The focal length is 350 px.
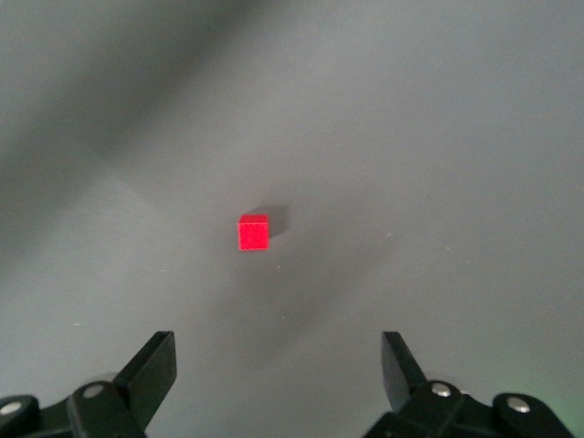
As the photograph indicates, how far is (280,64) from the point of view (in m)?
0.411

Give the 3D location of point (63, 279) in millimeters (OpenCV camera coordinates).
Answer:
(-315, 81, 477)

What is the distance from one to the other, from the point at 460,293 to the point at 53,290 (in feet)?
1.873

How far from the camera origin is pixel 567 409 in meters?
0.576

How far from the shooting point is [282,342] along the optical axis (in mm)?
518

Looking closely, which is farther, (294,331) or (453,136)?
(294,331)

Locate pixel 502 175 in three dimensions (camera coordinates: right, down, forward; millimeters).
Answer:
(273, -59, 460)

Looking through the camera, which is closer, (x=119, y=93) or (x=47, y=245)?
(x=119, y=93)

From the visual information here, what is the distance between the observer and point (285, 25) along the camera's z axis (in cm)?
39.9

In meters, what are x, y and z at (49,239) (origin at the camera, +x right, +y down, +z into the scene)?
(-0.322, 0.025, 0.460)

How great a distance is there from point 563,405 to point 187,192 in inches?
26.76

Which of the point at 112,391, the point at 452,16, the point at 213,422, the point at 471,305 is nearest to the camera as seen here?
the point at 112,391

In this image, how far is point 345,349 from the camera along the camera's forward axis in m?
0.525

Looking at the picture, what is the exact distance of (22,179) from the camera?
0.437 metres

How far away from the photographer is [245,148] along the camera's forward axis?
0.437 meters

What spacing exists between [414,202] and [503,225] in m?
0.132

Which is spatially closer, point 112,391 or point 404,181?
point 112,391

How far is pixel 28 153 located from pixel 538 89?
24.85 inches

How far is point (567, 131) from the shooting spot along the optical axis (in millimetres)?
446

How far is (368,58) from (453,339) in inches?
16.40

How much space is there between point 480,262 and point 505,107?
0.208m

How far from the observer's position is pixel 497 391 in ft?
1.834

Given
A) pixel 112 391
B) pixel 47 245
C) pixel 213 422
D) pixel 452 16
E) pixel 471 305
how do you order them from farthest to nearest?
pixel 213 422, pixel 471 305, pixel 47 245, pixel 452 16, pixel 112 391
